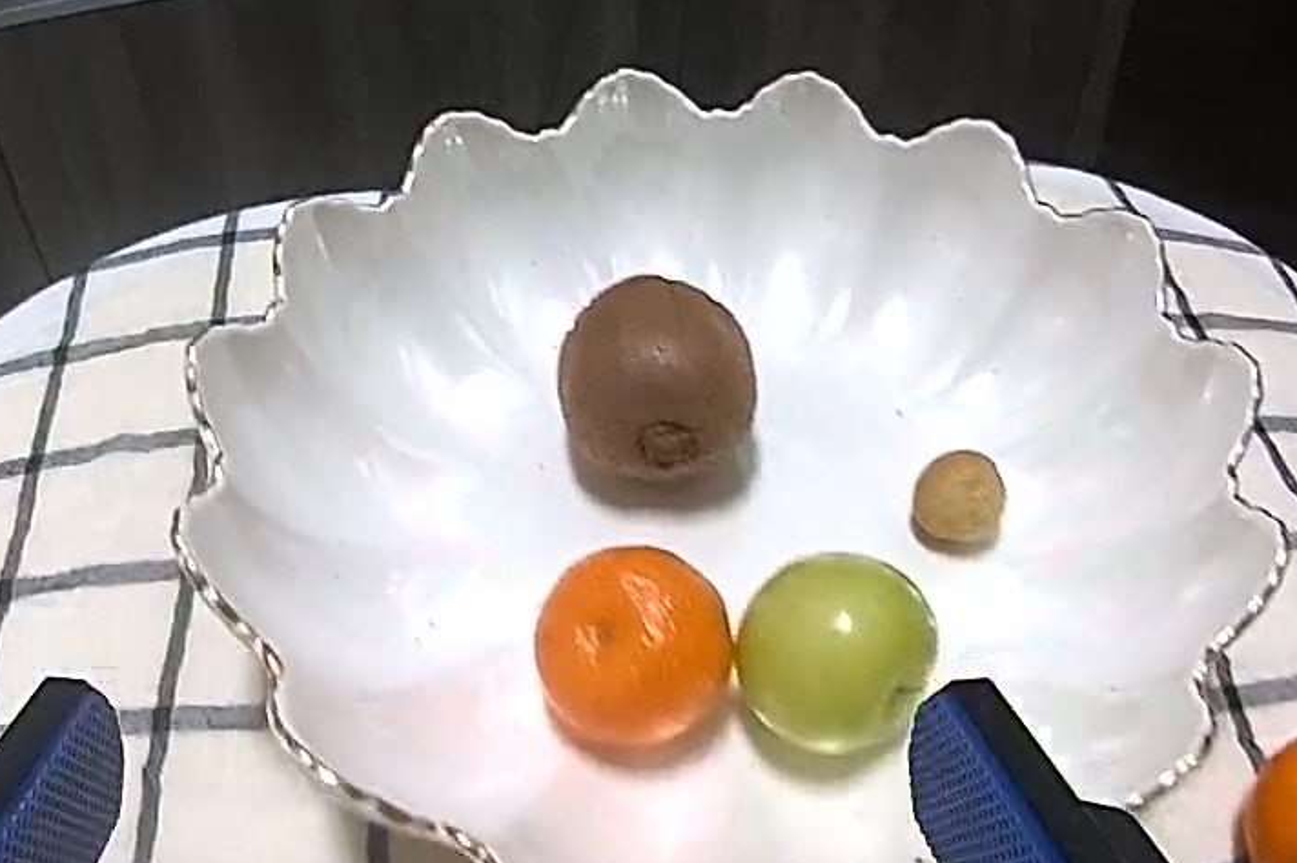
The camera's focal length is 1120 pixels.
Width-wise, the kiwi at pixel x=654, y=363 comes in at 5.4 cm.
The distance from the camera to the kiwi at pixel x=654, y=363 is 29.8 cm.
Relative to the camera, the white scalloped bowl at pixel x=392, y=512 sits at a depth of 32.0 cm.
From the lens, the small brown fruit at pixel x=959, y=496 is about 29.1 cm away.
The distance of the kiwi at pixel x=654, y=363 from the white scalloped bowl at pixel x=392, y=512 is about 8.7 cm.
